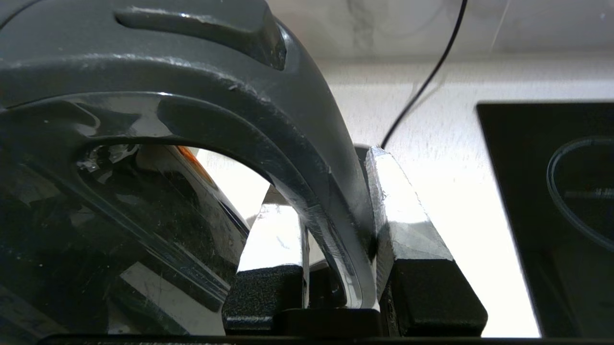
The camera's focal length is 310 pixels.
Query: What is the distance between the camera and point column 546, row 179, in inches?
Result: 16.6 inches
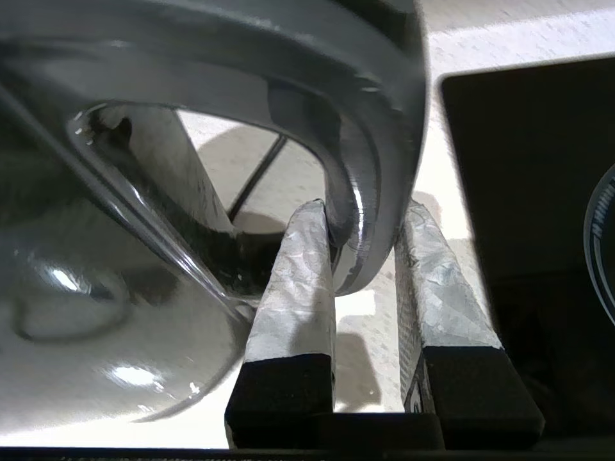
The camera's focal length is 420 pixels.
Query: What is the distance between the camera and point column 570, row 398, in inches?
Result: 8.3 inches
